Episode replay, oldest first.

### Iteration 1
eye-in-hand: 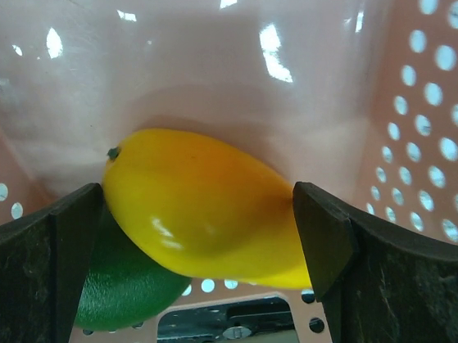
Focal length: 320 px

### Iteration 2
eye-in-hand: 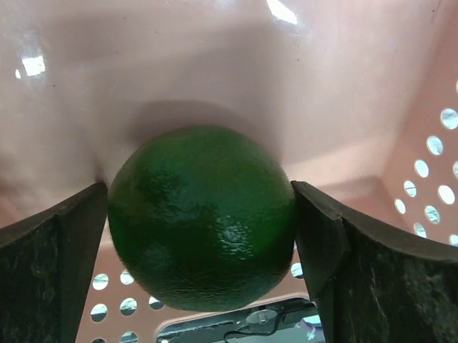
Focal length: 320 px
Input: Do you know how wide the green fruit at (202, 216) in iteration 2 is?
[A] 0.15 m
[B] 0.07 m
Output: [B]
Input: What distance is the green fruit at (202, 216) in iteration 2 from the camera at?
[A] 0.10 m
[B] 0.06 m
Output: [A]
